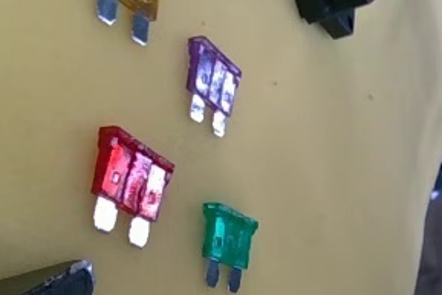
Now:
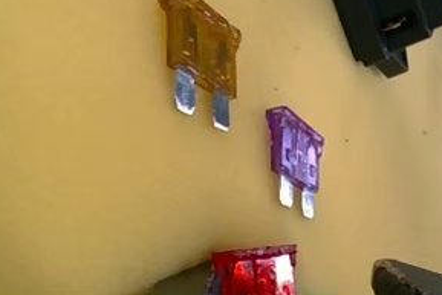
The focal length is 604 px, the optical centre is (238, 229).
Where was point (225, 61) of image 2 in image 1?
out of view
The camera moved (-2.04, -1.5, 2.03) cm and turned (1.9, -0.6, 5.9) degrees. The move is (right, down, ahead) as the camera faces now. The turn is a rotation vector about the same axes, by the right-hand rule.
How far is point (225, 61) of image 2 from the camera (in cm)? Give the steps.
Match in image 1: out of view, so can't triangulate
Estimated depth ≈ 11.3 cm
